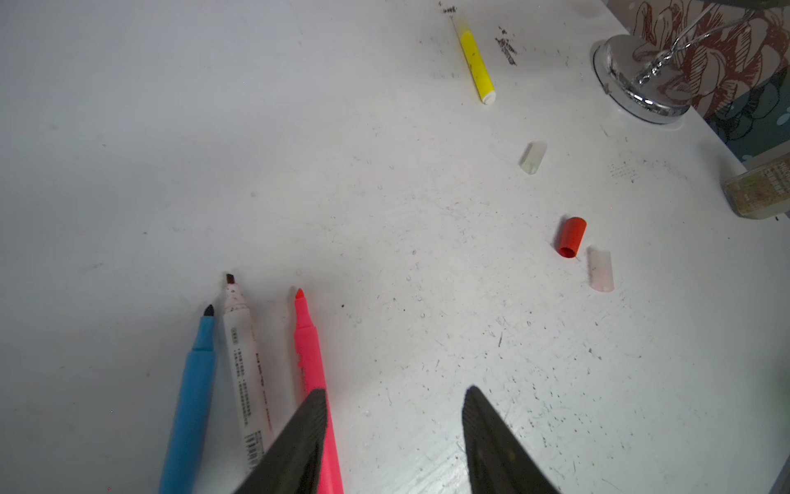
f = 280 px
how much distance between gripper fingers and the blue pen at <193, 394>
about 13.2 cm

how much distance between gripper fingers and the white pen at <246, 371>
about 11.2 cm

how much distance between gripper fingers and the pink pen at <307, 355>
about 10.0 cm

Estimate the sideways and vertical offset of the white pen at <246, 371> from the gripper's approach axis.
left 8.7 cm, down 5.0 cm

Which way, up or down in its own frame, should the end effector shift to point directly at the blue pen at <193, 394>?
down

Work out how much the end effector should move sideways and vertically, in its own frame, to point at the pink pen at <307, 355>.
left 5.5 cm, down 5.3 cm

